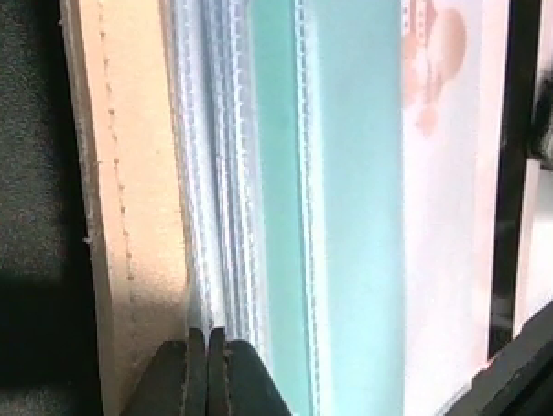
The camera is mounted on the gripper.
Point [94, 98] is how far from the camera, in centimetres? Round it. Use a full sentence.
The depth of point [94, 98] is 8 centimetres.
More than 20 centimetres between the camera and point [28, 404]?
no
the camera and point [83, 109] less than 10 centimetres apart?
yes
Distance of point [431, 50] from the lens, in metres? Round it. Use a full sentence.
Looking through the camera, point [431, 50] is about 0.12 metres away.
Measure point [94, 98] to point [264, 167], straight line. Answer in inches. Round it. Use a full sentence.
The vector from point [94, 98] to point [264, 167] has a length of 1 inch.
